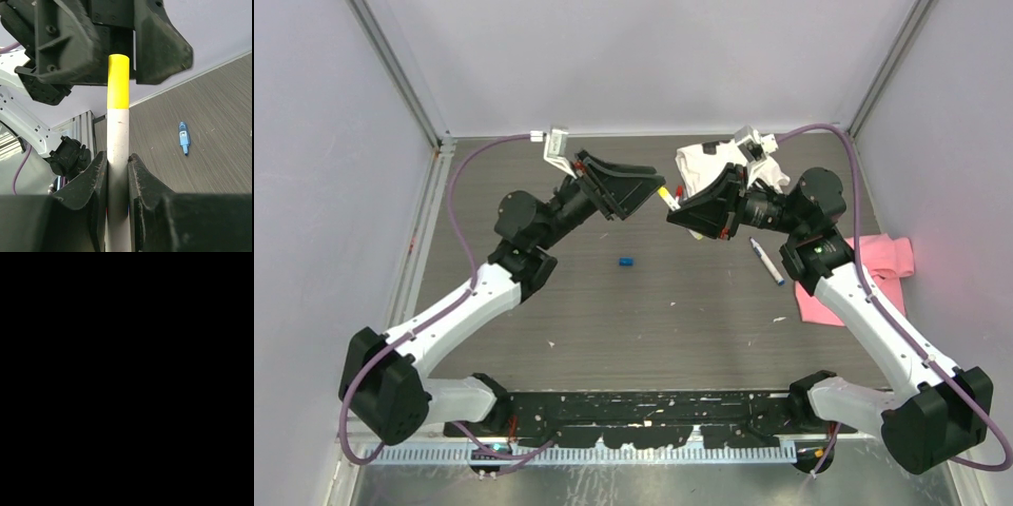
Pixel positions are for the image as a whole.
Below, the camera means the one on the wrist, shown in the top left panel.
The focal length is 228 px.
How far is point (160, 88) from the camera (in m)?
0.814
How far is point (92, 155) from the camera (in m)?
0.704
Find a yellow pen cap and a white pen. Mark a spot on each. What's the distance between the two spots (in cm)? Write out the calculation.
Yellow pen cap: at (118, 81), depth ≈ 12.3 cm
White pen: at (118, 142), depth ≈ 12.3 cm
Offset in the image plane ≈ 3.3 cm
Depth offset = 12.3 - 12.3 = 0.0 cm
Total distance = sqrt(offset in the image plane^2 + depth offset^2) = sqrt(3.3^2 + 0.0^2) = 3.3 cm
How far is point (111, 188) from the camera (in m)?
0.119
